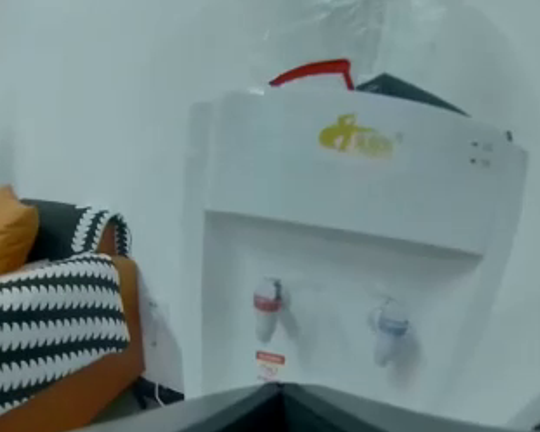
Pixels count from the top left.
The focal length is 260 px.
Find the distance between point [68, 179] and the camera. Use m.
0.734
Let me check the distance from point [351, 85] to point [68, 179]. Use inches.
34.2
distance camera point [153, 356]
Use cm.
70.2
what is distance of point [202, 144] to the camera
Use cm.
22.3
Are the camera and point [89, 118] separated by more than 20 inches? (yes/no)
Yes.
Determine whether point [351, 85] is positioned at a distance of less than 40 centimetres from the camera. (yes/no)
Yes.
